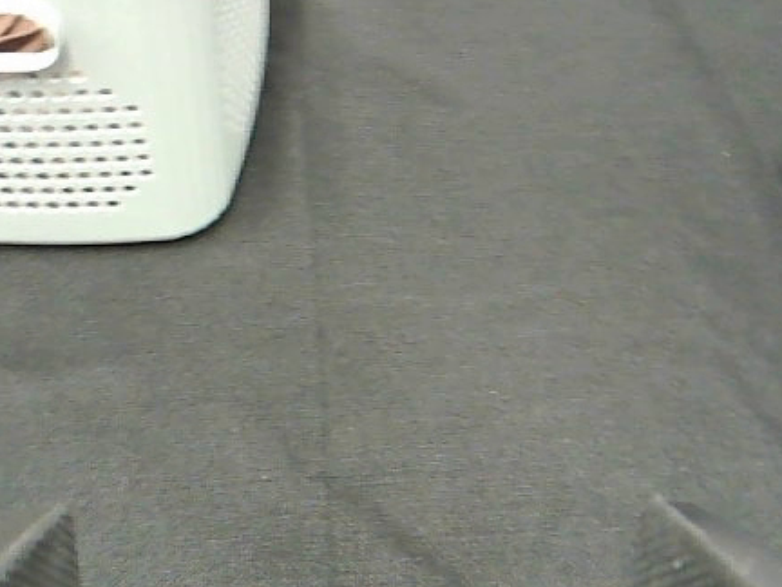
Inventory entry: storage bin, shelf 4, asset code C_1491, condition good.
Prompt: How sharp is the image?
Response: Somewhat soft and grainy.

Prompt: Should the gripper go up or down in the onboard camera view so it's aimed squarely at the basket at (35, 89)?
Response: up

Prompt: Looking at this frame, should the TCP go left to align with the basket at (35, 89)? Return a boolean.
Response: True

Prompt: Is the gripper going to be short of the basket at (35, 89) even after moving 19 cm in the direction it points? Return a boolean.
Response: True

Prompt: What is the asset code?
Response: The asset code is C_1491.

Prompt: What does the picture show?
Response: A pale plastic basket with small holes sits at the upper left of a grey cloth, with two gripper tips at the bottom corners.

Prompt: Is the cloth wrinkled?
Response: Yes, it has creases.

